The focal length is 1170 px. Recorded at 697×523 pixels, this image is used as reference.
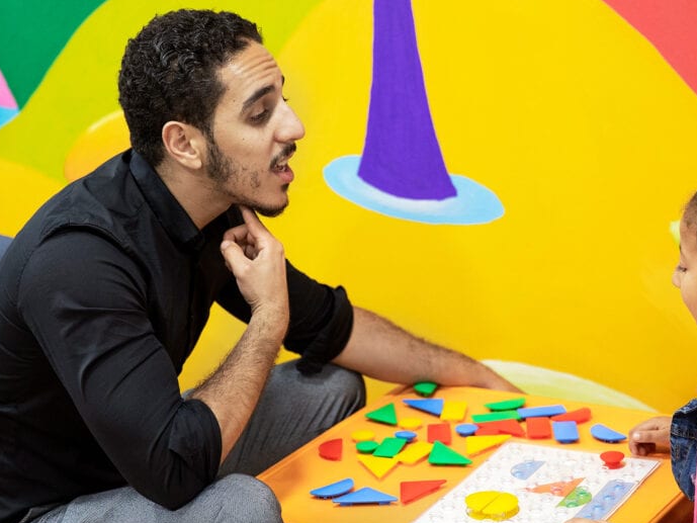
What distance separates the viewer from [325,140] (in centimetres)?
227

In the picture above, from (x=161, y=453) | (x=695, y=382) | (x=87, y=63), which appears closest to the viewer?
(x=161, y=453)

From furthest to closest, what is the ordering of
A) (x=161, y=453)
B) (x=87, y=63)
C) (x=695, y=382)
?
(x=87, y=63)
(x=695, y=382)
(x=161, y=453)

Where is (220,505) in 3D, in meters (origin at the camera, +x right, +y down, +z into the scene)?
(-0.16, 0.31, 1.48)

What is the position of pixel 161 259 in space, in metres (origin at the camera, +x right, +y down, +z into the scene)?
(-0.26, 0.00, 1.64)

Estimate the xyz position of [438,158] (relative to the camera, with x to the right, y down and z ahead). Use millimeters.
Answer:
(165, -189, 2150)

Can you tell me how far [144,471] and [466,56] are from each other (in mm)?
994

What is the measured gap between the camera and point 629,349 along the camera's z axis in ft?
6.68

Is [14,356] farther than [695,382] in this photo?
No

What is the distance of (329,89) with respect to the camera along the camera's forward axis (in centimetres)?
224

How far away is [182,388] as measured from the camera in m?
2.61

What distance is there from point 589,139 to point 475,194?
0.24 meters

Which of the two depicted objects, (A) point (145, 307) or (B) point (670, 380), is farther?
(B) point (670, 380)

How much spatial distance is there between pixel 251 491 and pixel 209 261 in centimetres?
42

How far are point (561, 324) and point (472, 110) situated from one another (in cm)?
41

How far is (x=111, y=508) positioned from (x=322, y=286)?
22.8 inches

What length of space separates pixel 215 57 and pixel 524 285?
755 mm

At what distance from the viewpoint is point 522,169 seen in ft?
6.79

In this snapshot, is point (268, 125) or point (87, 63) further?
point (87, 63)

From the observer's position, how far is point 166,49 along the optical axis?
5.46 feet

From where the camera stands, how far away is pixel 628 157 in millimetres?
1960

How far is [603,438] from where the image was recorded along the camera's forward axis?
1.72 metres

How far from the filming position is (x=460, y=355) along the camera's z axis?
79.5 inches
